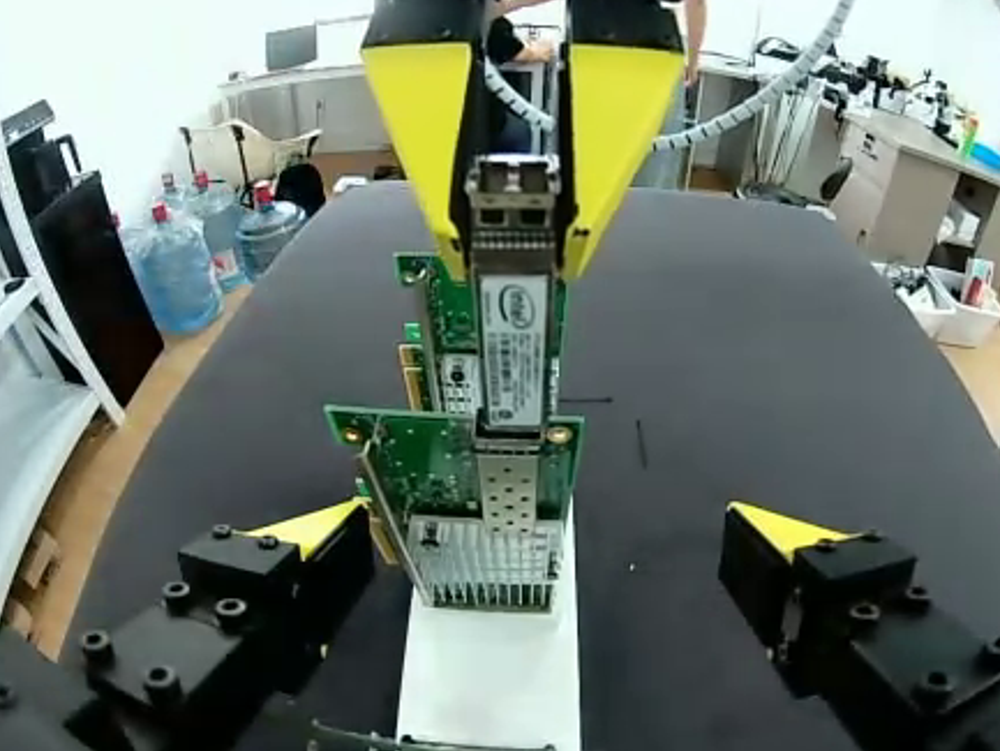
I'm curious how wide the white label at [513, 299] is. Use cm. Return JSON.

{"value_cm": 1.3}

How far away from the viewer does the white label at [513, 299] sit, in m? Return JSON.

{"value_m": 0.099}

